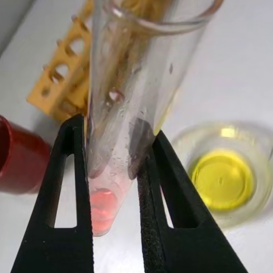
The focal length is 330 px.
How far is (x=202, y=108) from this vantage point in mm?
350

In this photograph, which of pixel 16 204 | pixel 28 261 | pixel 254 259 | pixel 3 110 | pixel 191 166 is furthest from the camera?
pixel 3 110

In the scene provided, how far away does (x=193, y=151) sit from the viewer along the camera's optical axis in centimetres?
34.0

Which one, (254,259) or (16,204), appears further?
(16,204)

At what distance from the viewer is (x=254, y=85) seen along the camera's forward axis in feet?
1.118

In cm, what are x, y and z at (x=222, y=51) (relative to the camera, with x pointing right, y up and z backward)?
(8.6, 8.8, -36.0)

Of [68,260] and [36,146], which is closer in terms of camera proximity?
[68,260]

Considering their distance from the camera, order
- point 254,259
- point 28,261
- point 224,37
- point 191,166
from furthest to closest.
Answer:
point 224,37, point 191,166, point 254,259, point 28,261

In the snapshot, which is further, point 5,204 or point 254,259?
point 5,204

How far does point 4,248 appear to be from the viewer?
0.388 meters

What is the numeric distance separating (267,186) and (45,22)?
0.358m

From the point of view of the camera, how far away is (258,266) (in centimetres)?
29.8

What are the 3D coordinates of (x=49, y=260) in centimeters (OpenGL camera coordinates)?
(-1.9, -2.8, -7.1)

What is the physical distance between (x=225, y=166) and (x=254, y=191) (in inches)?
1.28

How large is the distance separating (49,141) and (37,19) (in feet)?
0.643

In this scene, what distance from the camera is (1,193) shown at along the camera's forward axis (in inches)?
16.23

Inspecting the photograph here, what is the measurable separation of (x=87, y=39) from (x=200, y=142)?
5.88 inches

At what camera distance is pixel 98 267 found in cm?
34.3

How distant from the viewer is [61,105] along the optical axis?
13.14 inches

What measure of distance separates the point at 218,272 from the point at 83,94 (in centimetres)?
33.3

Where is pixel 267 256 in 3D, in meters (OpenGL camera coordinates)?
(0.107, -0.101, -0.298)

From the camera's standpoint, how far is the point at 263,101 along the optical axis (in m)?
0.335

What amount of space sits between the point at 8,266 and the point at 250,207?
0.280 m
